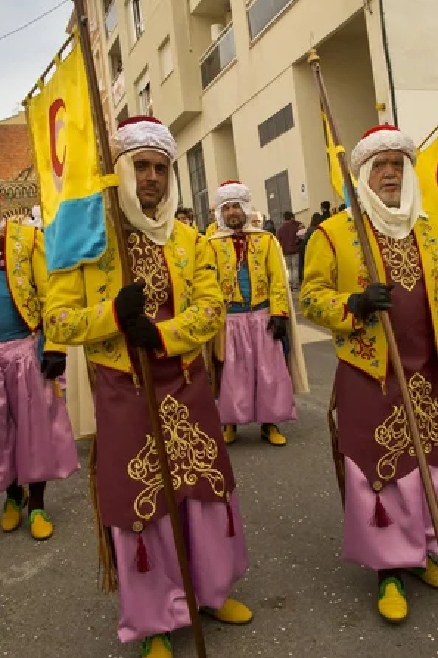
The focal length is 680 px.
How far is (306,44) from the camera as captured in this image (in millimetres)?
12782

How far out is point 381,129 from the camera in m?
3.02

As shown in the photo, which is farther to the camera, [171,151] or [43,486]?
[43,486]

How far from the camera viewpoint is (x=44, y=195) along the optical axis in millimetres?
2747

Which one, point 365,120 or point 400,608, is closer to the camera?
point 400,608

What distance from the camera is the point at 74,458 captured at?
4.26m

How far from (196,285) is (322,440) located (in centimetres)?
296

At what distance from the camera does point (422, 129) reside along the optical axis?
37.3 feet

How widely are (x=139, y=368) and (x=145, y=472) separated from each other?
15.5 inches

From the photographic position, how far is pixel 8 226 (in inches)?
163

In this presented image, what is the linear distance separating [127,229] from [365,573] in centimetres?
191

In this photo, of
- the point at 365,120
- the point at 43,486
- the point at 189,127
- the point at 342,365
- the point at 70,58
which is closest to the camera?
the point at 70,58

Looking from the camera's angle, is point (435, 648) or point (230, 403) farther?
point (230, 403)

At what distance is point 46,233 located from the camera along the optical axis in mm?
2737

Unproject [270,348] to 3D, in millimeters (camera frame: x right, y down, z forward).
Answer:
(426, 162, 5657)

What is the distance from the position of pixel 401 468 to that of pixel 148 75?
20.4m

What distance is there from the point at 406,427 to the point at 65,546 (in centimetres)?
209

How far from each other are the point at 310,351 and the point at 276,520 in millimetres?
5502

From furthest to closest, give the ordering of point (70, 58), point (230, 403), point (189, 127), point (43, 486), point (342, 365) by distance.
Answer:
point (189, 127) > point (230, 403) > point (43, 486) > point (342, 365) > point (70, 58)

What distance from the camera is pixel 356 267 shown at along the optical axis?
2937mm

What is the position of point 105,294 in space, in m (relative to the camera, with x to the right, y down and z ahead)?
(-0.44, -0.14, 2.66)

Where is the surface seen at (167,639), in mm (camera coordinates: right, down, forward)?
(-197, 1177, 2662)

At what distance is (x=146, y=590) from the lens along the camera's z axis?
262cm
